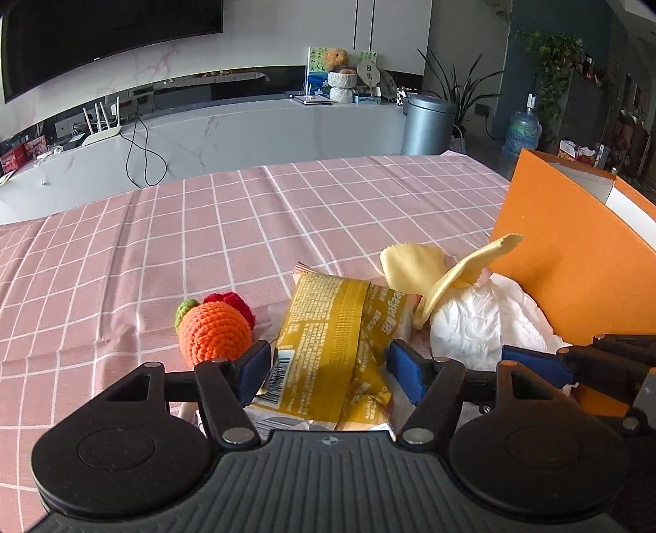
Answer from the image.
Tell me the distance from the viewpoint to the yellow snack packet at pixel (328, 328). 0.140 metres
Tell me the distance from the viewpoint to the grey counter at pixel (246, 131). 1.203 metres
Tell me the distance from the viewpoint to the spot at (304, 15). 1.102 metres
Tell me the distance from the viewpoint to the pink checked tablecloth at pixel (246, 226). 0.287 metres
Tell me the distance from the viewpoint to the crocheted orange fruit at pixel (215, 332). 0.148 metres
